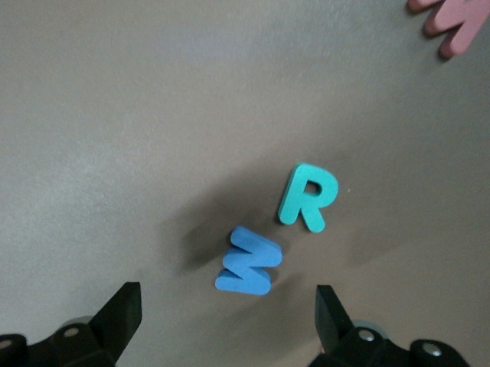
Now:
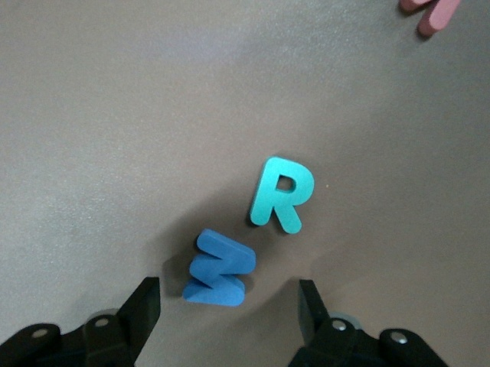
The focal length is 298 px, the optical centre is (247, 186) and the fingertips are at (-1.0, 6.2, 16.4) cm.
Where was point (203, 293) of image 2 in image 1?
[233, 283]
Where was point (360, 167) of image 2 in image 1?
[379, 174]
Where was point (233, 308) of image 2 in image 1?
[259, 297]
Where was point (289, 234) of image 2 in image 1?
[314, 232]
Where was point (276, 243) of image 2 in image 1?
[301, 240]
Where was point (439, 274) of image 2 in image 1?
[446, 274]
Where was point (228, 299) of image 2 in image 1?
[255, 289]
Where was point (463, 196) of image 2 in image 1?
[472, 203]
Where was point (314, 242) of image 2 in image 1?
[335, 240]
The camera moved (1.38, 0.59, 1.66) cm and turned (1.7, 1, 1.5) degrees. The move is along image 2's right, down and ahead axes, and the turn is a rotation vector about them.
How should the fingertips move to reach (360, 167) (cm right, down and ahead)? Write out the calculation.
Match in image 1: (379, 174)
Lens distortion: small
With the camera's turn undone = (379, 174) rotated by (-1.7, -1, -1.5) degrees = (372, 180)
Shift in y = 180 - 167 = 13 px
Pixels from centre = 180 - 186 = -6 px
Depth = (focal length * move down - pixels from centre * move ahead) / shift = (298 * 0.59 - (-6) * 1.66) / 13 = (175.82 - (-9.96)) / 13 = 185.78 / 13 = 14.3 cm
Right of the camera = (x - centre x) * depth / focal length = (360 - 247) * 14.3 / 298 = 5.4 cm
Down from the camera = (y - centre y) * depth / focal length = (167 - 186) * 14.3 / 298 = -0.9 cm
Offset = (right, down, depth) - fingertips = (5.4, -0.9, 14.3) - (-1.0, 6.2, 16.4) = (6.4, -7.1, -2.1) cm
Is that point where the fingertips would close? no
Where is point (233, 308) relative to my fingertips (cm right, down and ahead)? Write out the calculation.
Match in image 1: (259, 297)
Lens distortion: small
With the camera's turn undone = (259, 297) rotated by (-1.7, -1, -1.5) degrees = (257, 307)
Shift in x = 257 - 233 = 24 px
Pixels from centre = 257 - 247 = 10 px
Depth = (focal length * move right - pixels from centre * move ahead) / shift = (298 * 1.38 - 10 * 1.66) / 24 = (411.24 - 16.6) / 24 = 394.64 / 24 = 16.4 cm
Right of the camera = (x - centre x) * depth / focal length = (233 - 247) * 16.4 / 298 = -0.8 cm
Down from the camera = (y - centre y) * depth / focal length = (308 - 186) * 16.4 / 298 = 6.7 cm
Offset = (right, down, depth) - fingertips = (-0.8, 6.7, 16.4) - (-1.0, 6.2, 16.4) = (0.2, 0.5, 0.0) cm
Is that point where the fingertips would close? yes
